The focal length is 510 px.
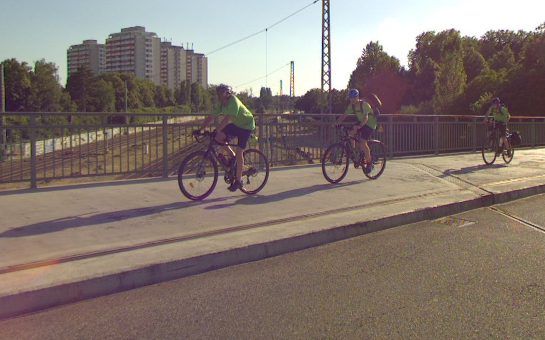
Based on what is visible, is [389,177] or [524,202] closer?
[524,202]

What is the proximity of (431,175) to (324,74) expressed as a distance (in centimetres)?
1770

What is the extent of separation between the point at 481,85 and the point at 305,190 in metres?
66.4

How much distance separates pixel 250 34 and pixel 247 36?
211 millimetres

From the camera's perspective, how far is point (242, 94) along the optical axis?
305 inches

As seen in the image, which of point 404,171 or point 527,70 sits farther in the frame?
point 527,70

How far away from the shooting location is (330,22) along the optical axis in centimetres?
2715

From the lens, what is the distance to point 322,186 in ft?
29.1

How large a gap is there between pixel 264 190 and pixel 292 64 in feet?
217

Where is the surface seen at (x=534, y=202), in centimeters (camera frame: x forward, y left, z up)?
(889, -444, -51)

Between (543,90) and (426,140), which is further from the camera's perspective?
(543,90)

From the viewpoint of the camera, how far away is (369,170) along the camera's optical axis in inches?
391

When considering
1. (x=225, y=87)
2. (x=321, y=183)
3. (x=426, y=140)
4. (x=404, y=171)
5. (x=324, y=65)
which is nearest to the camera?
(x=225, y=87)

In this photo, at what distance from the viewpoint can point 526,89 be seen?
45.0 m

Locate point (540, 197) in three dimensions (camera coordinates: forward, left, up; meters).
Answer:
(9.42, -4.80, -0.46)

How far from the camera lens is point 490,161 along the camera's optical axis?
530 inches

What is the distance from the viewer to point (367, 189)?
863 cm

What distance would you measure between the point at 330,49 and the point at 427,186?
19.4m

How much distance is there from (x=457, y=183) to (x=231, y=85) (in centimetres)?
470

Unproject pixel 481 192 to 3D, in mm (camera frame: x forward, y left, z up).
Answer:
(8739, -3480, -347)

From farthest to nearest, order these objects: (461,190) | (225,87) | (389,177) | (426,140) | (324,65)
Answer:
(324,65) > (426,140) > (389,177) > (461,190) > (225,87)

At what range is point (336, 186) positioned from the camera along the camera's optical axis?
8.90 metres

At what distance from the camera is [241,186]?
7.89m
